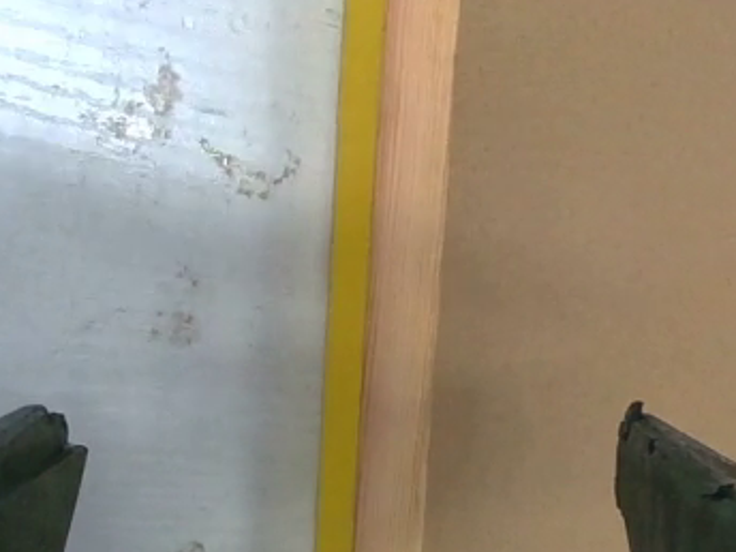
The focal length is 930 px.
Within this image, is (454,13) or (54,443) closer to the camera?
(54,443)

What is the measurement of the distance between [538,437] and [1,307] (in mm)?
112

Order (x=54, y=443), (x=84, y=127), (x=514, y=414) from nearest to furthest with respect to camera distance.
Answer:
(x=54, y=443), (x=84, y=127), (x=514, y=414)

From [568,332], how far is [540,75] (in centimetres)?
5.4

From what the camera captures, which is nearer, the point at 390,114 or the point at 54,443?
the point at 54,443

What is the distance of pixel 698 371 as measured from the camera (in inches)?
8.45

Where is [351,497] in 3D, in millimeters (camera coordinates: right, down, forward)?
(-3, 45, 186)

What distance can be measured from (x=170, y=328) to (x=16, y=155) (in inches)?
1.62

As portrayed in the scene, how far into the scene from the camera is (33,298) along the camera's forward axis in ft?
0.543

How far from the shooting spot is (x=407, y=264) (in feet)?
0.581

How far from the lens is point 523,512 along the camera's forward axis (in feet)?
0.659

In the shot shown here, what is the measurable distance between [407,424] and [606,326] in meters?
0.054

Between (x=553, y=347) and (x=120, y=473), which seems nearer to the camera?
(x=120, y=473)

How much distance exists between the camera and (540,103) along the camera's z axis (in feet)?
0.629

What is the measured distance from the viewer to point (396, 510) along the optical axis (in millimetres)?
181

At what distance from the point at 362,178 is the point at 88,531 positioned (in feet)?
0.282

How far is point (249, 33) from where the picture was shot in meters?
0.176

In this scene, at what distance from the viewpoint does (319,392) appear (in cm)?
18.8

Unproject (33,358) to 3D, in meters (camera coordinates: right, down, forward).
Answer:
(-0.060, 0.015, 0.166)

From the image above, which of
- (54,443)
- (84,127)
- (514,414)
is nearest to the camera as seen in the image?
(54,443)

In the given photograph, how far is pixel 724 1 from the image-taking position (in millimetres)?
206

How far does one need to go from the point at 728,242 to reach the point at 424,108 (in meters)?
0.087

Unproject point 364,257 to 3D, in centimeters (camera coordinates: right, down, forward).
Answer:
(-0.1, -0.3, 18.4)
